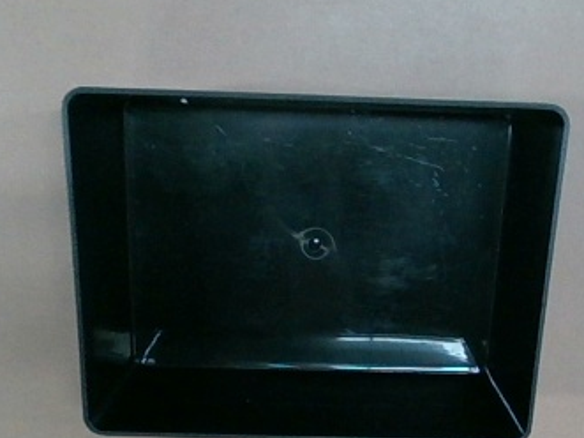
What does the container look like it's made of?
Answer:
Glossy plastic, it seems
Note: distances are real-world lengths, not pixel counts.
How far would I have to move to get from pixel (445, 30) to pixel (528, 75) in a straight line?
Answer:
~7.2 cm
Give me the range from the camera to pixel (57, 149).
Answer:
~54.8 cm
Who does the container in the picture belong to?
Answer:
I can't tell who owns it from the photo.
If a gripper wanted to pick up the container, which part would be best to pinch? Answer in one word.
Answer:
Rim
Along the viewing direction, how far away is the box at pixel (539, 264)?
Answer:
~46.8 cm
